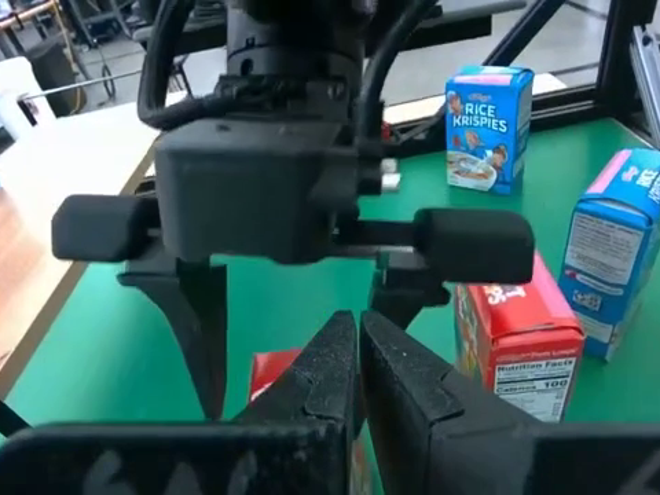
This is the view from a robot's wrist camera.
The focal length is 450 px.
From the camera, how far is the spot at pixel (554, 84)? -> 68.3 centimetres
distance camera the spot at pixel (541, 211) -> 45.4 centimetres
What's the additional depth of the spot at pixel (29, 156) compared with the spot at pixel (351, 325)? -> 34.2 centimetres
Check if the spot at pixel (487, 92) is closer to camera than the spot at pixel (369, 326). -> nope
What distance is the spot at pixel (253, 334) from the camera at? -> 39.7 centimetres
